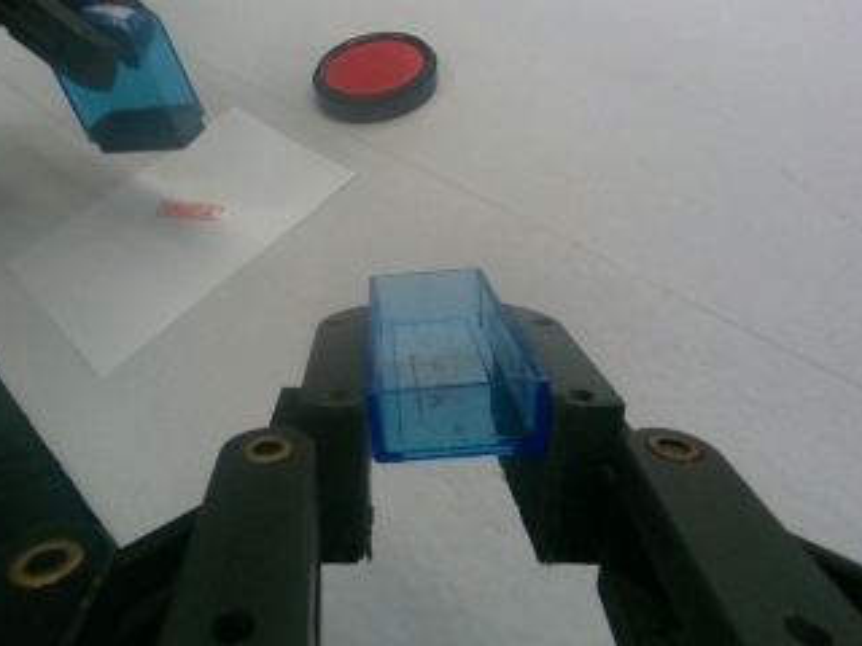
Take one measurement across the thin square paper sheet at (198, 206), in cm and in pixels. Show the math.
Real size ≈ 14.6 cm
Endpoints: (55, 321), (284, 138)
Size in pixels = √((284 − 55)² + (321 − 138)²) = 293 px
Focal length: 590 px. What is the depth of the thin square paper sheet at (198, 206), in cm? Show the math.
Distance = focal length × real size / size in pixels = 590 × 14.6 / 293 = 29.4 cm
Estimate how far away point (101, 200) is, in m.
0.308
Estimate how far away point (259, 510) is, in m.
0.061
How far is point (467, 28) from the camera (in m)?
0.354
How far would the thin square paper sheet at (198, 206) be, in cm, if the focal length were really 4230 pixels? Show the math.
Distance = focal length × real size / size in pixels = 4230 × 14.6 / 293 = 210.8 cm
